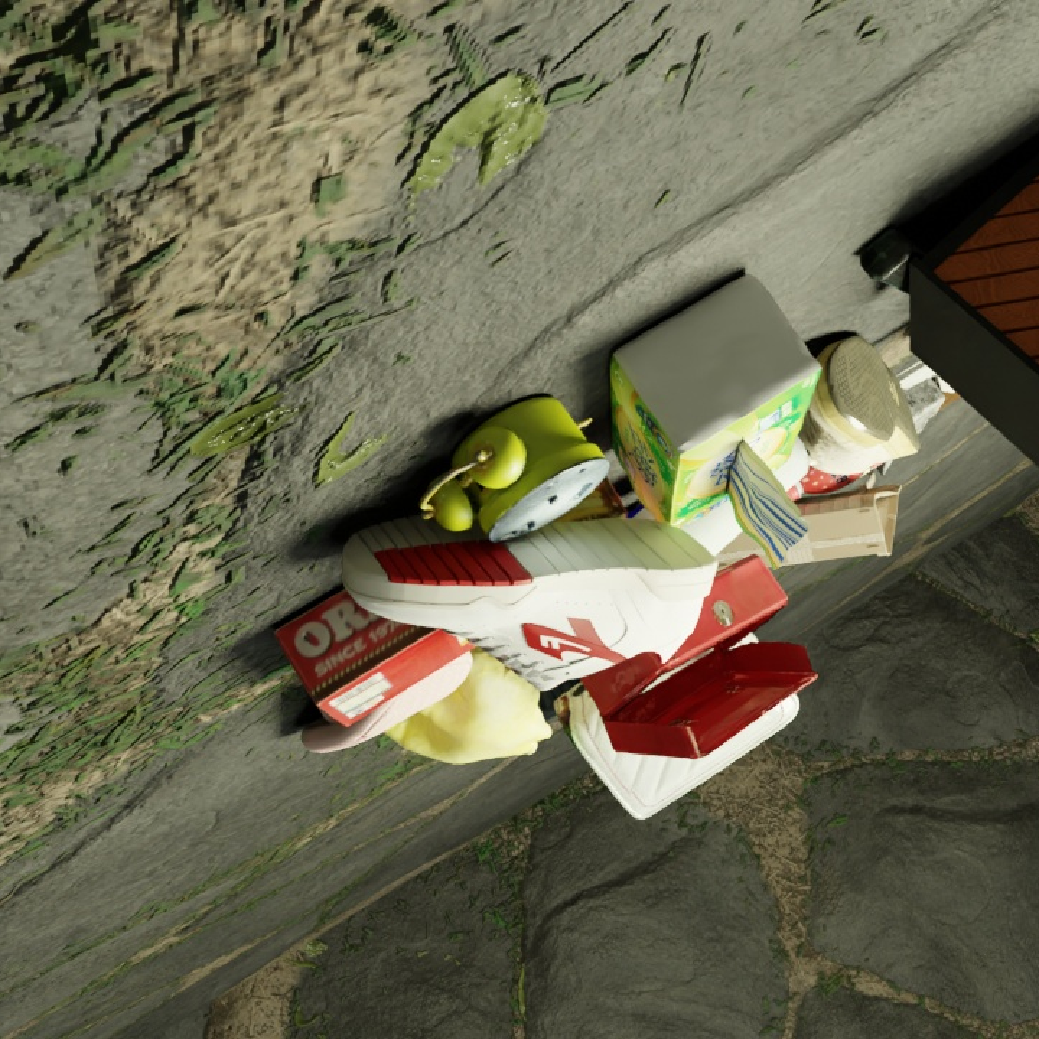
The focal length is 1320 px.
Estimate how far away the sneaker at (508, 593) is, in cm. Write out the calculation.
Opposite edges: (342, 584), (714, 579)
Real size across the view ≈ 23.1 cm
Size in pixels = sqrt((714 - 342)^2 + (584 - 579)^2) = 372 px
Depth = focal length * real size / size in pixels = 1320 * 23.1 / 372 = 82.0 cm
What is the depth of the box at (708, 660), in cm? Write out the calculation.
Opposite edges: (605, 729), (786, 603)
Real size across the view ≈ 18.5 cm
Size in pixels = sqrt((786 - 605)^2 + (729 - 603)^2) = 221 px
Depth = focal length * real size / size in pixels = 1320 * 18.5 / 221 = 110.5 cm
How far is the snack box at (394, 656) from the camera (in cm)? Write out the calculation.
Opposite edges: (301, 683), (612, 483)
Real size across the view ≈ 25.3 cm
Size in pixels = sqrt((612 - 301)^2 + (683 - 483)^2) = 370 px
Depth = focal length * real size / size in pixels = 1320 * 25.3 / 370 = 90.3 cm
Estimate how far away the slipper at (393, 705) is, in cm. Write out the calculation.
Opposite edges: (305, 747), (472, 666)
Real size across the view ≈ 14.7 cm
Size in pixels = sqrt((472 - 305)^2 + (747 - 666)^2) = 186 px
Depth = focal length * real size / size in pixels = 1320 * 14.7 / 186 = 104.3 cm
